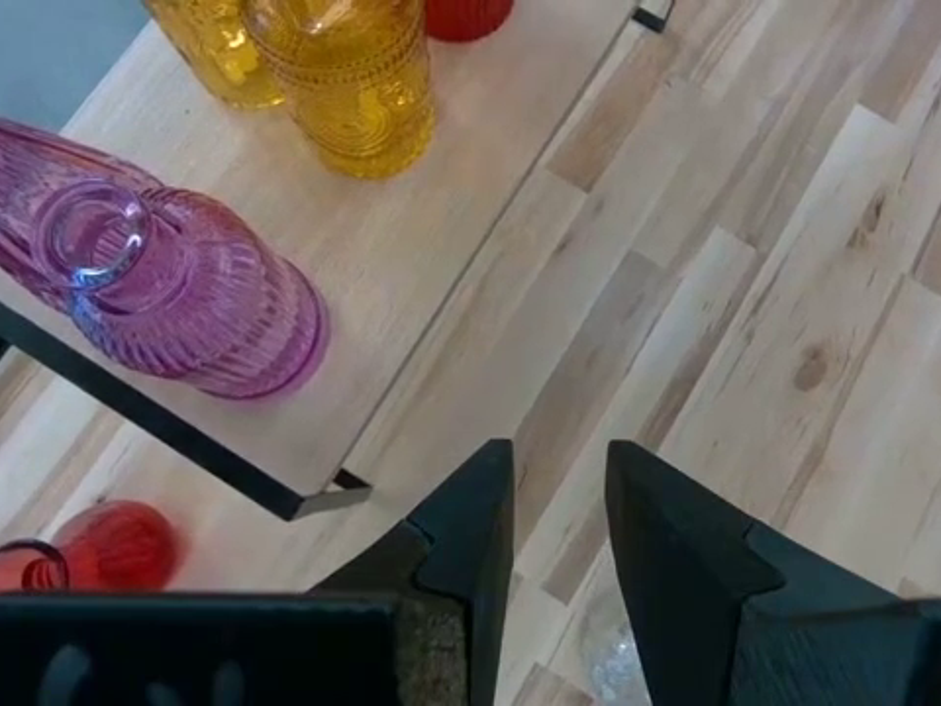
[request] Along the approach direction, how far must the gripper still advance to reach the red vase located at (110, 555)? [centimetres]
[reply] About 18.9 cm
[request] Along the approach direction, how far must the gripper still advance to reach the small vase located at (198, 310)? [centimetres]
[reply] About 8.6 cm
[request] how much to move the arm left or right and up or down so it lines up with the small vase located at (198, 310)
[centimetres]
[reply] Left 10.3 cm and up 0.4 cm
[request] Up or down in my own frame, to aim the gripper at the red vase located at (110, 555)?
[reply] Down
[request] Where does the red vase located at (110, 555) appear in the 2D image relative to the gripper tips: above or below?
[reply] Below
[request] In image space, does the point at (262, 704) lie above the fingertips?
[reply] No
